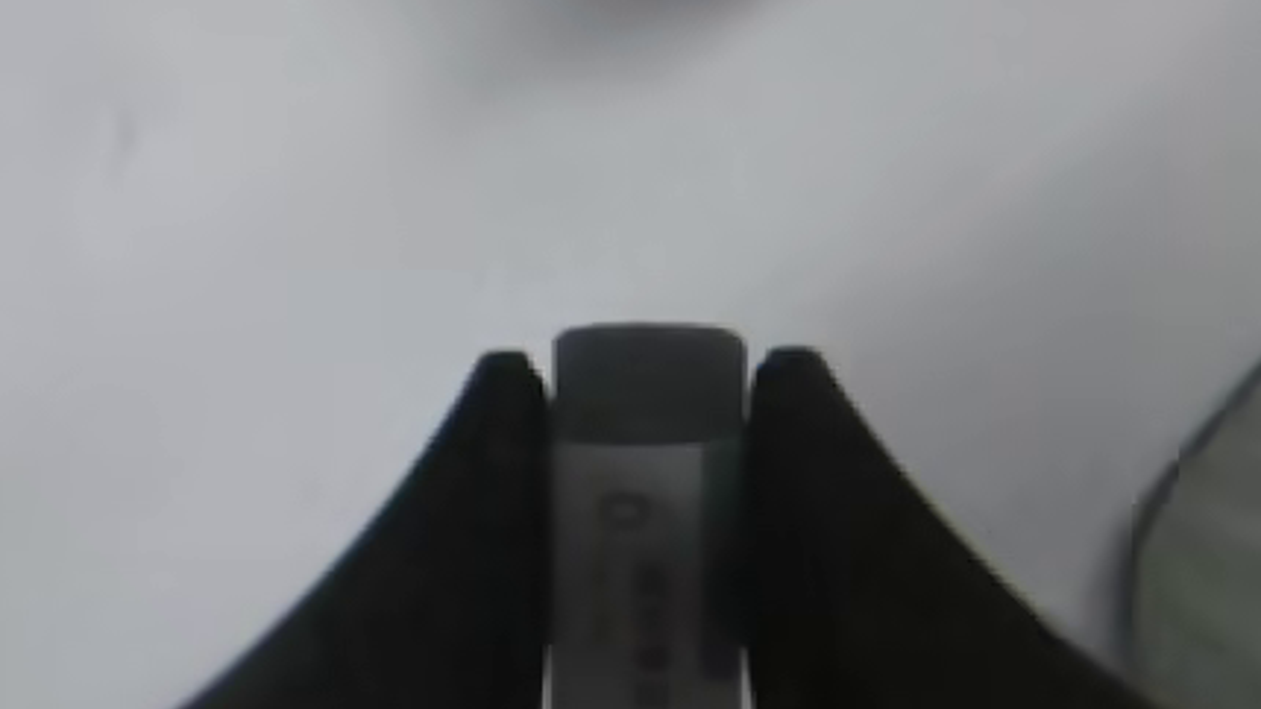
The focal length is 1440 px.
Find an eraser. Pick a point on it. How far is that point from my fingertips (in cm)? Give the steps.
Where the fingertips would meet: at (654, 469), depth ~ 12.1 cm
Eraser: at (649, 607), depth ~ 10.8 cm
Forward = object depth - fingertip depth = 10.8 - 12.1 = -1.3 cm
Right of the fingertips ~ 0.0 cm
Down from the fingertips ~ 0.8 cm
Straight-line distance = sqrt(forward**2 + right**2 + down**2) = sqrt((-1.3)**2 + 0.0**2 + 0.8**2) = 1.5 cm
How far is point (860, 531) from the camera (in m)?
0.089
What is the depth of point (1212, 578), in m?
0.206
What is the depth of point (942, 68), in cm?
23.5
